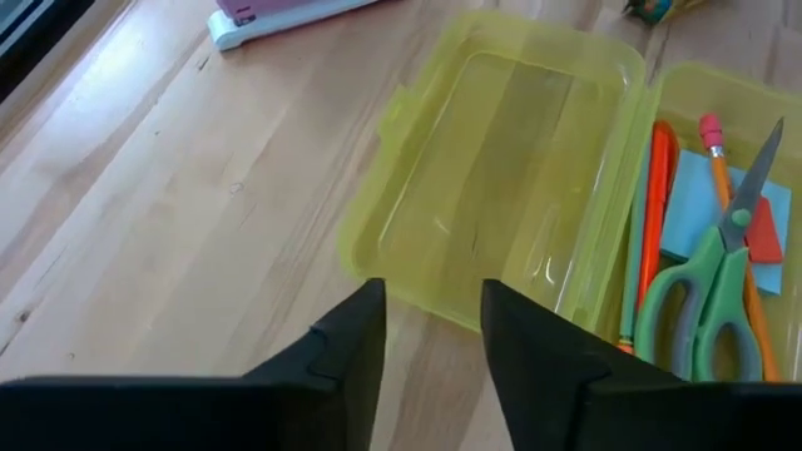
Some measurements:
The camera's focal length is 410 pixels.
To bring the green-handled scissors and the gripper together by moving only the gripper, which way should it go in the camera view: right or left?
Right.
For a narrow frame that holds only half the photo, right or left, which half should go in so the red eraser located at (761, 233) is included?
Right.
